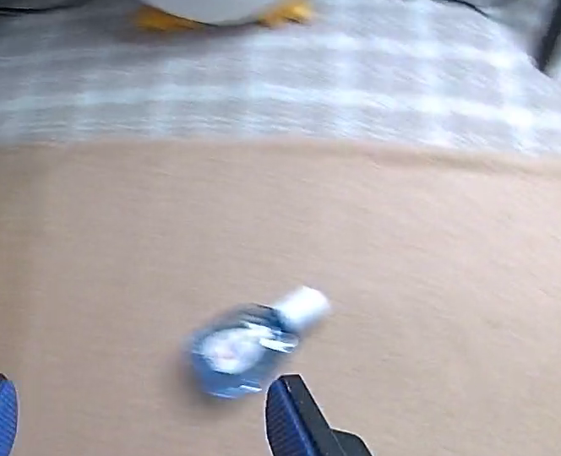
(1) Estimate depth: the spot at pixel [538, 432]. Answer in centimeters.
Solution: 18.9 centimeters
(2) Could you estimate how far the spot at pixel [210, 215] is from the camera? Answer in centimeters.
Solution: 24.1 centimeters
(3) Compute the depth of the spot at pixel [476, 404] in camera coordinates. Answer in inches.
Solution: 7.7 inches
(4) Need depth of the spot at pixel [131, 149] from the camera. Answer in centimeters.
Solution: 26.2 centimeters
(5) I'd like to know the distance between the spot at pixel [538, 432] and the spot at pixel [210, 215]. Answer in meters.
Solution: 0.178 meters
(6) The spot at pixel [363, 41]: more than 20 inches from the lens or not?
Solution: Nope
